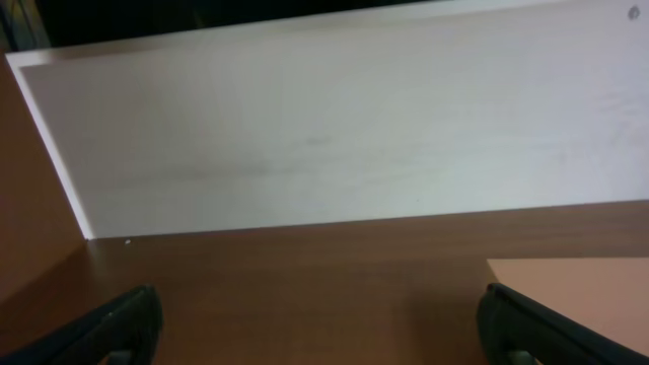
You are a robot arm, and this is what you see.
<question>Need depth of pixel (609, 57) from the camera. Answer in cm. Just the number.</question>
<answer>54.4</answer>
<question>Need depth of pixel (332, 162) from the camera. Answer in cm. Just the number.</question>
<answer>63.0</answer>
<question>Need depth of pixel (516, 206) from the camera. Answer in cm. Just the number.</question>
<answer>64.0</answer>
